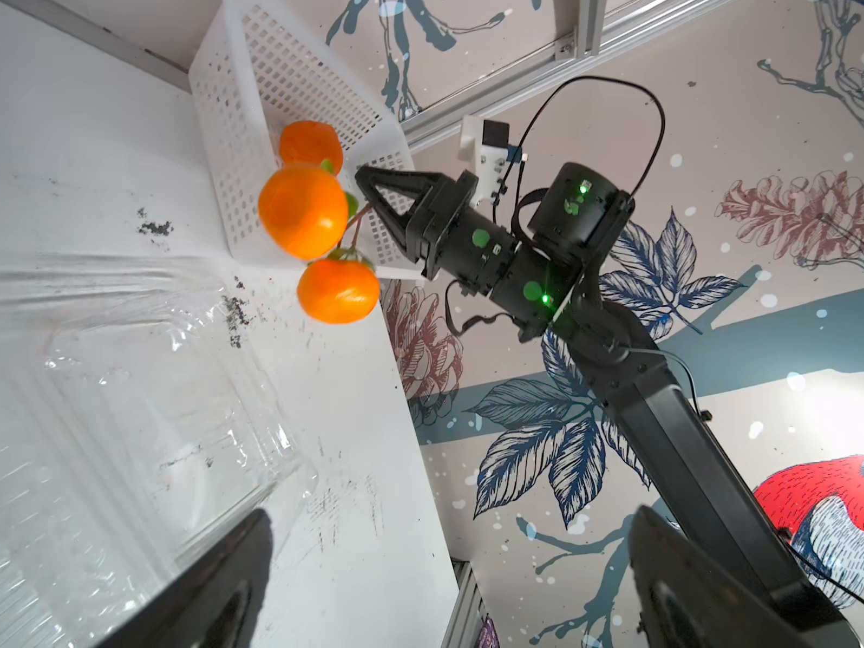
What's the forward offset of the large orange near column 337, row 290 from the fingertips along the tool axis? Report lengths in centimeters. Answer in a sentence.
Answer: In the gripper's forward direction, the gap from the tips to the large orange near column 337, row 290 measures 21.3 centimeters.
Please report the left/right offset of the large orange near column 337, row 290 from the gripper. Report lengths in centimeters. Answer in a sentence.
Answer: The left/right displacement of the large orange near column 337, row 290 relative to the tool tip is 9.1 centimeters left.
